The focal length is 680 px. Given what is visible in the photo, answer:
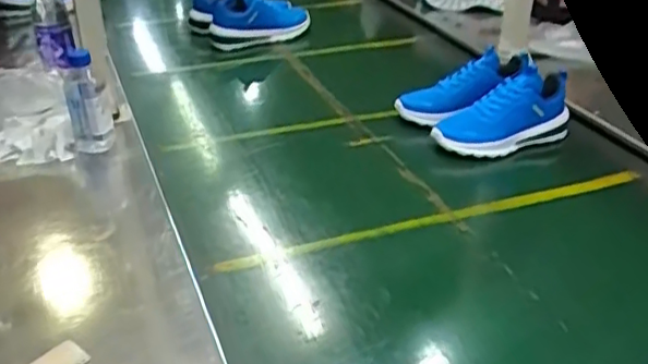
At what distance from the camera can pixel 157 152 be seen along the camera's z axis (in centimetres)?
107.8

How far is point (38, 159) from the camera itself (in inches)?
40.04

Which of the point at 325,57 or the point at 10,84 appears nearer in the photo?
the point at 10,84

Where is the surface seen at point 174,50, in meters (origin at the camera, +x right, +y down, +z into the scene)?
(-0.352, -0.308, 1.584)

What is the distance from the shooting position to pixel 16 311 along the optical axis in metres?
0.813

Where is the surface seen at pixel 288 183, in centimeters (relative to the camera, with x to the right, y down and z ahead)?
(-5.3, 0.2, 101.8)

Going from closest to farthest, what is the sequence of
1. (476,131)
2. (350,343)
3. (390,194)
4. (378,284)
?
(350,343)
(378,284)
(390,194)
(476,131)

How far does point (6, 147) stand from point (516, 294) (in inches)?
30.77

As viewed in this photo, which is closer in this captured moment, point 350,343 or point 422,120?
point 350,343

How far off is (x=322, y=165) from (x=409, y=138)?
0.548 ft

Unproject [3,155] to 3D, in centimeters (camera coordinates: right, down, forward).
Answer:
(-49.3, -4.1, 104.1)

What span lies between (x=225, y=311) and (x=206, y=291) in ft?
0.140

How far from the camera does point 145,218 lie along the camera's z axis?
0.918 m

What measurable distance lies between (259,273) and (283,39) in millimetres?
776

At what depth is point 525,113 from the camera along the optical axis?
1.087m

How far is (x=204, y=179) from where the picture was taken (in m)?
1.034

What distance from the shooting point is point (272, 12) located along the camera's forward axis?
155.8cm

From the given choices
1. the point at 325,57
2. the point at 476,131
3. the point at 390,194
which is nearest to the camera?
the point at 390,194

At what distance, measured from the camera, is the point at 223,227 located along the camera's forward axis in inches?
36.38

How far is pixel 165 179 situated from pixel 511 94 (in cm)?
56.7

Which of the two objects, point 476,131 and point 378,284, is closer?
point 378,284

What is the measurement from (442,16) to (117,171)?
0.924m

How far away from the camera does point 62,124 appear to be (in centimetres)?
107.2
